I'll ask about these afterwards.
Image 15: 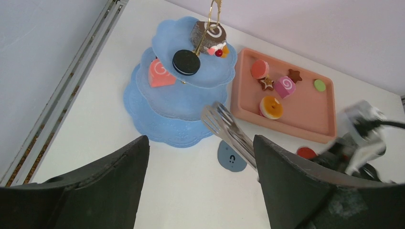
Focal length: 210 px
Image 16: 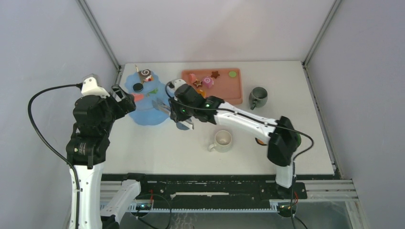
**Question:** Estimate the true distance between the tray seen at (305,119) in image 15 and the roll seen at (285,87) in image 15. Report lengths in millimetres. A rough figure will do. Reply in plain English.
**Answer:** Somewhere around 124 millimeters.

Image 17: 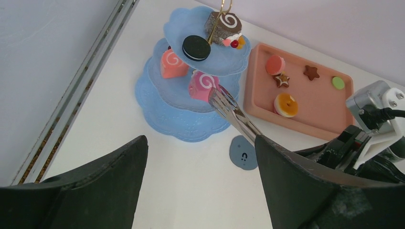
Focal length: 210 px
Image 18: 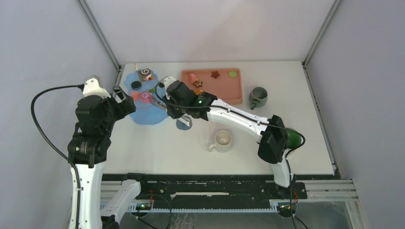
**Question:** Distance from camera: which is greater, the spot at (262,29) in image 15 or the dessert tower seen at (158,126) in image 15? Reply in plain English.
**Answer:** The spot at (262,29) in image 15 is further.

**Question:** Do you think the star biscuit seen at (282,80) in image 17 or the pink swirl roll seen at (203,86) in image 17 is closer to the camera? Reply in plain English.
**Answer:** The pink swirl roll is nearer.

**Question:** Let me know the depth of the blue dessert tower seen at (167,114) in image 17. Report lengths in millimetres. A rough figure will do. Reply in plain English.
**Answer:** Estimated at 500 millimeters.

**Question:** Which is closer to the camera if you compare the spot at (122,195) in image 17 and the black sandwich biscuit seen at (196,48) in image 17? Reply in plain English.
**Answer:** The spot at (122,195) in image 17 is nearer the lens.

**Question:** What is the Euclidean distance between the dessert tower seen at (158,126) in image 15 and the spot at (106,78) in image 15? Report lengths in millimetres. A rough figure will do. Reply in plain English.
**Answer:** Straight line: 179 millimeters.

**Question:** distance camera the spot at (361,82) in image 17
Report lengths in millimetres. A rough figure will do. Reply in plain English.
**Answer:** 720 millimeters, roughly.

